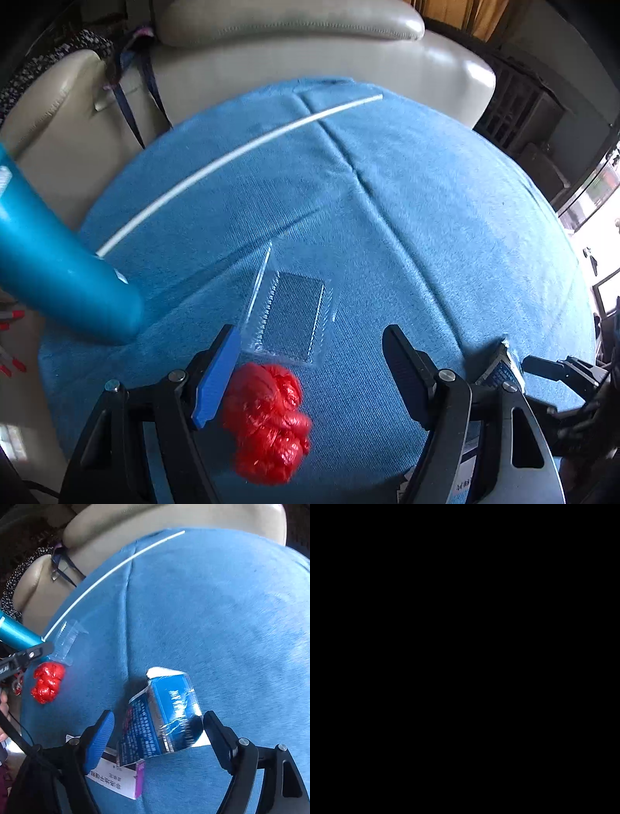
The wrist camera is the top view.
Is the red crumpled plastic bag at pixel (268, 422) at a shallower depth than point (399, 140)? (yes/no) yes
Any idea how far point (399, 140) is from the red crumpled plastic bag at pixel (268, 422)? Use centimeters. 36.2 cm
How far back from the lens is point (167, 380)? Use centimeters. 6.8 cm
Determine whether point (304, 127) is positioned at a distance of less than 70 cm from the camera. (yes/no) yes
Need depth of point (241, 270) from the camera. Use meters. 0.191 m
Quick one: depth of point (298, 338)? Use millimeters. 169 mm
